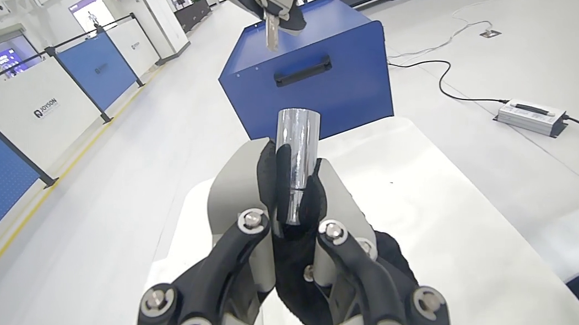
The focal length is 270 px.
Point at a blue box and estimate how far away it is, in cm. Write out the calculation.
Location: (342, 89)
Edges: (228, 99), (384, 47)
Size in pixels = √((384 - 228)² + (99 - 47)²) = 164 px
Physical size ≈ 40.5 cm
Depth = focal length · physical size / size in pixels = 270 · 40.5 / 164 = 66.7 cm
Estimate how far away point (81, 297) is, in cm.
138.2
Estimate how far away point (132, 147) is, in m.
2.80
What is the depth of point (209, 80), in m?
3.72
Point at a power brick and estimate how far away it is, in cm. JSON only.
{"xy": [532, 117], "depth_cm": 120.8}
